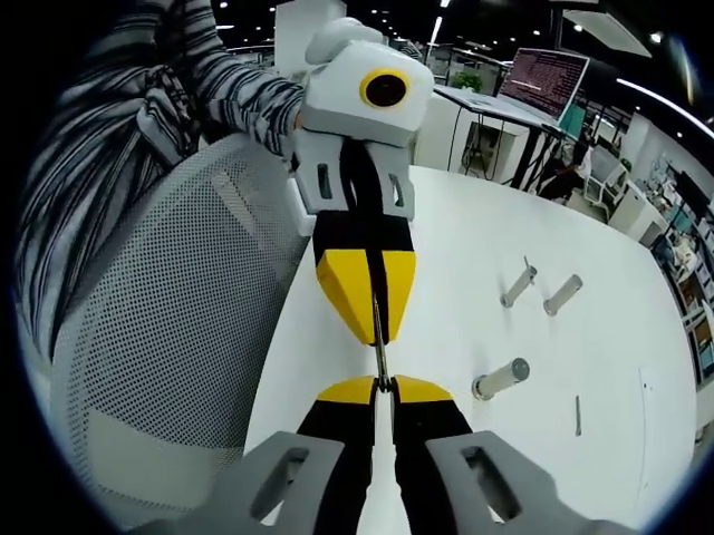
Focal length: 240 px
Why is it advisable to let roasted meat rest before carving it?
Resting allows the juices to redistribute, so that less liquid is lost when the meat is cut.

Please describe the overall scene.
The photograph shows a white table in an indoor workspace, with several small metal parts resting on its surface. A person in striped clothing is at the left beside a grey mesh chair back, and a white gripper device is close by. Desks, a screen and ceiling lights are visible in the background.

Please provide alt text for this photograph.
Two grippers with yellow and black fingers meet at a thin metal piece above a white table.

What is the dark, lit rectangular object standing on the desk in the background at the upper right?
A computer monitor

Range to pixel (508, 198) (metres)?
roughly 0.420 meters

